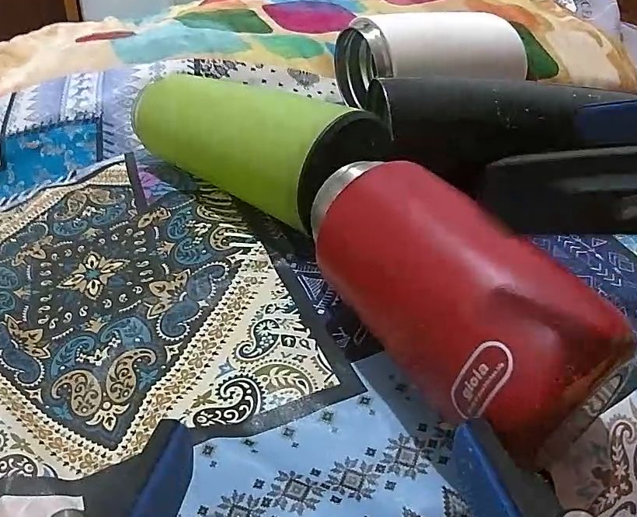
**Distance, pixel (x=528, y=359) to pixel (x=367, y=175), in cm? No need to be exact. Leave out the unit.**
9

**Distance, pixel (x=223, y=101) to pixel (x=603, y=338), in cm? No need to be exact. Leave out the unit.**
21

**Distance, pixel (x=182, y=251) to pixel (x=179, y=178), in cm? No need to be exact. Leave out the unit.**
8

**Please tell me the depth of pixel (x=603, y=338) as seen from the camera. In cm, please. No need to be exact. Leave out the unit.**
11

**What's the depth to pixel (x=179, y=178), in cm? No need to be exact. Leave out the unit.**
29

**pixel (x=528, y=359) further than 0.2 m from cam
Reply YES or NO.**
NO.

